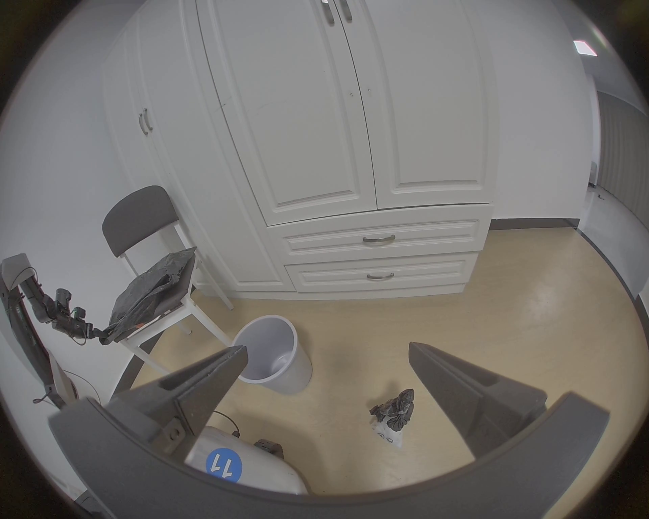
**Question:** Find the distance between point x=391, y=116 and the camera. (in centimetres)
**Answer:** That's 35.5 centimetres.

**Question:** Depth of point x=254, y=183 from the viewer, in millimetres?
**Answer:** I'd estimate 536 millimetres.

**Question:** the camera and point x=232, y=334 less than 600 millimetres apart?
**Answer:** No

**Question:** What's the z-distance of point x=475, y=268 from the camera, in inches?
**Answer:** Maybe 30.3 inches.

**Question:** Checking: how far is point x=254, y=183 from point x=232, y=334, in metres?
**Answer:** My estimate is 0.750 metres.

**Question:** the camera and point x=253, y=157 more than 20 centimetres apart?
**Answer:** Yes

